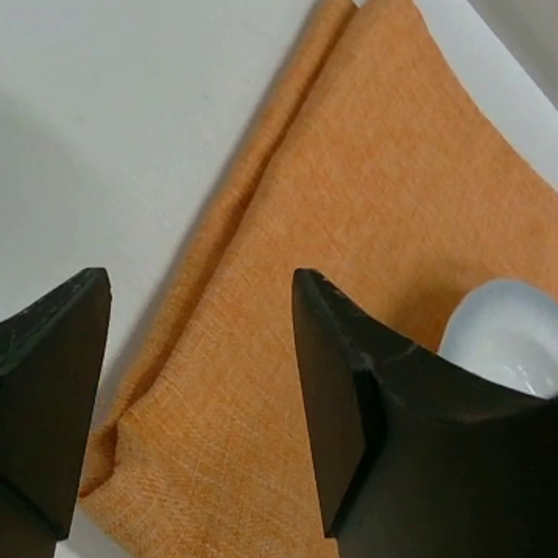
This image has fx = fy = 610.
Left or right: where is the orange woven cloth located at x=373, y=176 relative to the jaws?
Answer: Right
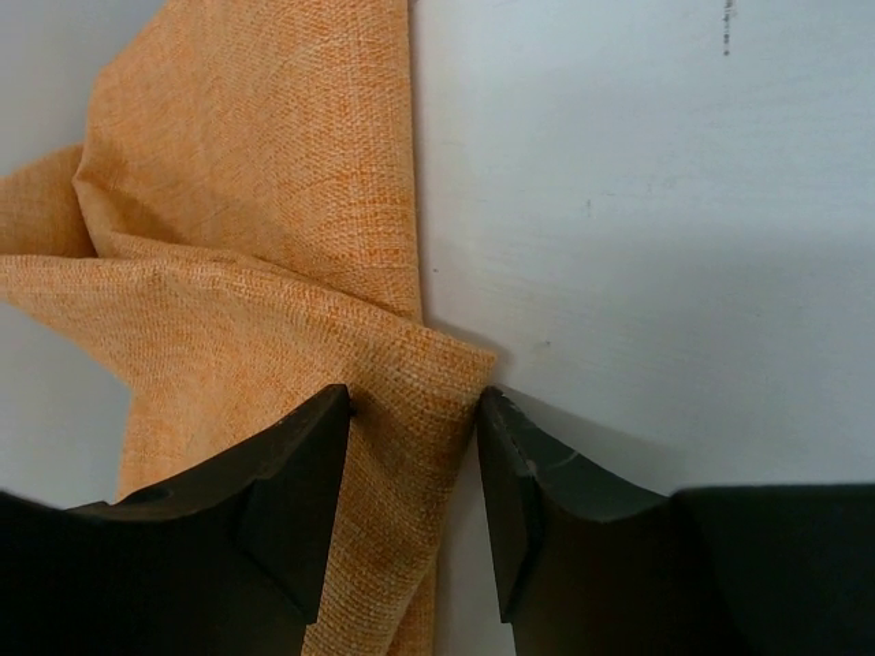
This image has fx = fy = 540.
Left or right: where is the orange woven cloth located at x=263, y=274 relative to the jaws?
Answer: Left
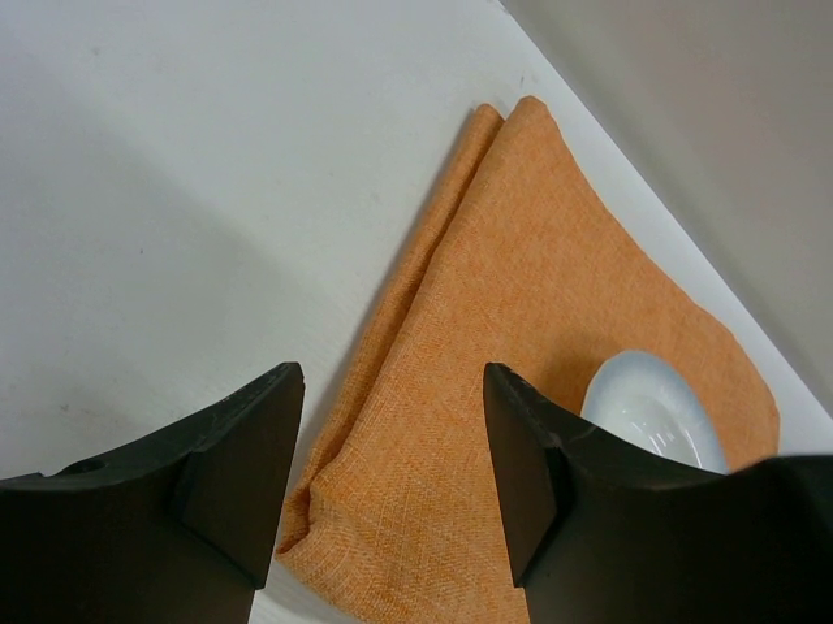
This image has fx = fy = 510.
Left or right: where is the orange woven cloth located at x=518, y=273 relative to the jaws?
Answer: Right
